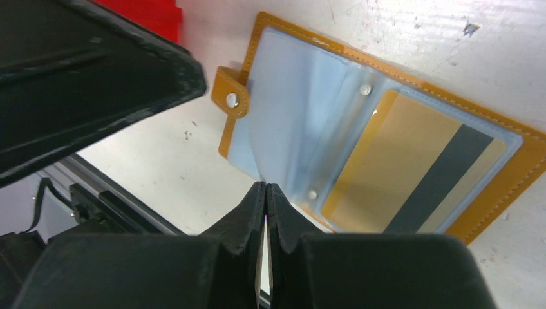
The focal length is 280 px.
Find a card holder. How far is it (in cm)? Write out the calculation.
Position in the image: (393, 158)
Edge pixels: (215, 82), (501, 210)
Size in pixels = √((501 - 215)² + (210 - 82)²) = 313 px
Actual size ≈ 17.1 cm
Depth = focal length × actual size / size in pixels = 280 × 17.1 / 313 = 15.3 cm
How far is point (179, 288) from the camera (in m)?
0.030
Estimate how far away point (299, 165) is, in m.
0.180
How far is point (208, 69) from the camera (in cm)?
20.4
